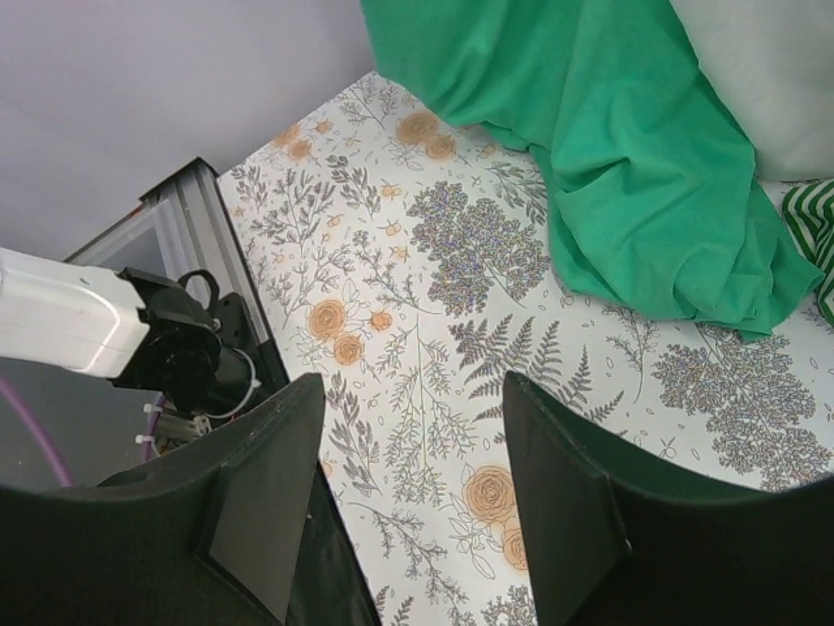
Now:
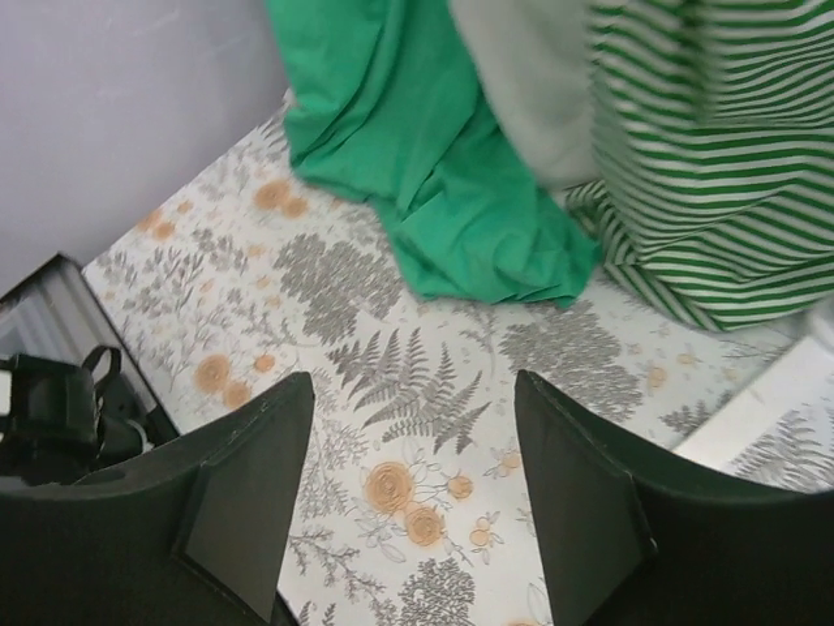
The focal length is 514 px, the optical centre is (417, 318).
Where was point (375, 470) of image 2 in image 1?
[480, 471]
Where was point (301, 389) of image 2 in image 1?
on the gripper
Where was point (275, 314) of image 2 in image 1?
[400, 269]
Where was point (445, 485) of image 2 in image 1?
hidden
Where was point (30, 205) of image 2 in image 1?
[176, 106]
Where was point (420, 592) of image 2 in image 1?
[504, 618]
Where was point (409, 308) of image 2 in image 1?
[552, 295]
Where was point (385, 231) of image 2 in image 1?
[539, 195]
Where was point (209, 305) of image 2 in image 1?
[333, 243]
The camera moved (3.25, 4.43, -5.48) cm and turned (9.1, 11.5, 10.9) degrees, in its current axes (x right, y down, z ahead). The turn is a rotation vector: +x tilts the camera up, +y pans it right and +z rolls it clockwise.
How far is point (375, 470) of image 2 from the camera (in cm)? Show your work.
In image 1: (480, 471)
Lens distortion: small
With the camera's turn undone = (480, 471) rotated by (-9.1, -11.5, -10.9) degrees = (415, 557)
Shift in y = 557 - 470 = 87 px
Pixels from centre = 557 - 318 = 239 px
Depth = (focal length * move down - pixels from centre * move ahead) / shift = (514 * 4.43 - 239 * (-5.48)) / 87 = (2277.02 - (-1309.72)) / 87 = 3586.74 / 87 = 41.2 cm
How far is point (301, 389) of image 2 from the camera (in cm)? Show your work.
In image 1: it moves with the camera, so can't triangulate
Depth ~ 13.7 cm
